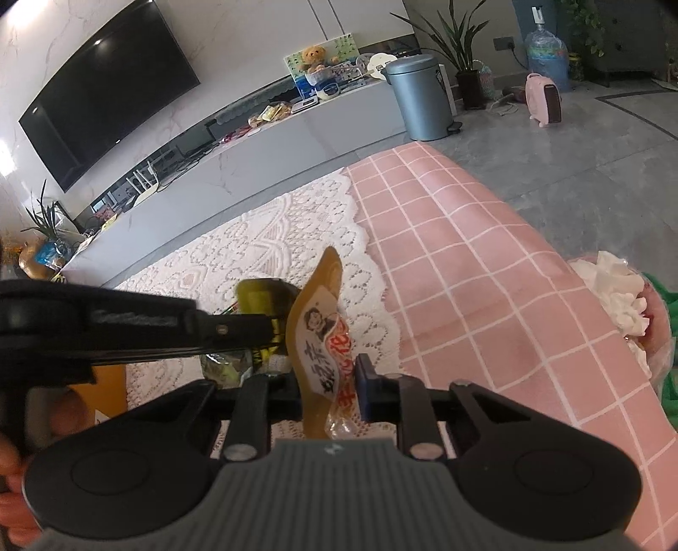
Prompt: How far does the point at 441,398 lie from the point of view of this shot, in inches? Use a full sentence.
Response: Relative to the camera, the point at 441,398 sits at a depth of 3.5in.

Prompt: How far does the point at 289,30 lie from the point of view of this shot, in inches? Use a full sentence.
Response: Relative to the camera, the point at 289,30 sits at a depth of 49.8in.

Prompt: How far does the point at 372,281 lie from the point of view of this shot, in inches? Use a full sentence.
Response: Relative to the camera, the point at 372,281 sits at a depth of 10.9in.

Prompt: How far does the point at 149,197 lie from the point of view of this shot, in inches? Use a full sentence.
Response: Relative to the camera, the point at 149,197 sits at a depth of 59.7in.

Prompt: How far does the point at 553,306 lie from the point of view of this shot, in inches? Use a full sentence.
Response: Relative to the camera, the point at 553,306 sits at a depth of 7.3in.

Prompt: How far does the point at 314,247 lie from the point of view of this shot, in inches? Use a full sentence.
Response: Relative to the camera, the point at 314,247 sits at a depth of 13.6in.

